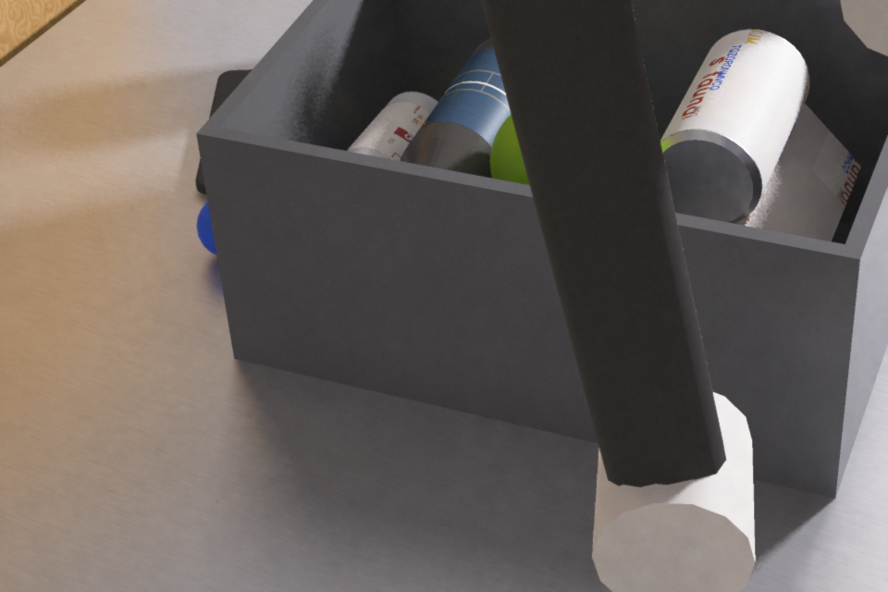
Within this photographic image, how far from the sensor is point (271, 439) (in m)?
1.118

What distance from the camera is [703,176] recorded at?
1068mm

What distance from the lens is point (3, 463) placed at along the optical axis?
43.89 inches

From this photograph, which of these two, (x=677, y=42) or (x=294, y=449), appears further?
(x=677, y=42)

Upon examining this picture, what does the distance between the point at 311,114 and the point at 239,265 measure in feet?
0.404

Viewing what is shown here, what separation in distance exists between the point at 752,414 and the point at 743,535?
229mm

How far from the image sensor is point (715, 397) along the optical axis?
2.847ft

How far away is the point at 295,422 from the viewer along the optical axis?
1.128 meters

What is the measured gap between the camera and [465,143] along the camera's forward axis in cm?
111.2

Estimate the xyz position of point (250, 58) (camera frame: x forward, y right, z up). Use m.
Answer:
(1.457, -0.150, 0.184)

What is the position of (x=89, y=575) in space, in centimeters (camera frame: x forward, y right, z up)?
(104.0, -19.7, -15.5)

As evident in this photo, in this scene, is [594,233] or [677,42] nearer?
[594,233]

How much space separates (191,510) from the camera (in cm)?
107.5

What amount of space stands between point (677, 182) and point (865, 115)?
180mm

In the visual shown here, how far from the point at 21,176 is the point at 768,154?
0.562 m

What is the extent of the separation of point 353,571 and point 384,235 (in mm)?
189

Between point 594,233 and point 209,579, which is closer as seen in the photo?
point 594,233

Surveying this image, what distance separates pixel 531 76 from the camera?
2.289ft

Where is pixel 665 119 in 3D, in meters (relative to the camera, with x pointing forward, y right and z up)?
(1.250, 0.148, 0.117)

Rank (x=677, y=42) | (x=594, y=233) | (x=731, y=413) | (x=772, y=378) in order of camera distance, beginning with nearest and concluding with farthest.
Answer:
(x=594, y=233)
(x=731, y=413)
(x=772, y=378)
(x=677, y=42)

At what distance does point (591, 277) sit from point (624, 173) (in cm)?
5.1

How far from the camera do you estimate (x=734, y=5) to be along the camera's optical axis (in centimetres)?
117.6

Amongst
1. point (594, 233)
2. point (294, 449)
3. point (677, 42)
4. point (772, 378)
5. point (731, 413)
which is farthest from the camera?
point (677, 42)
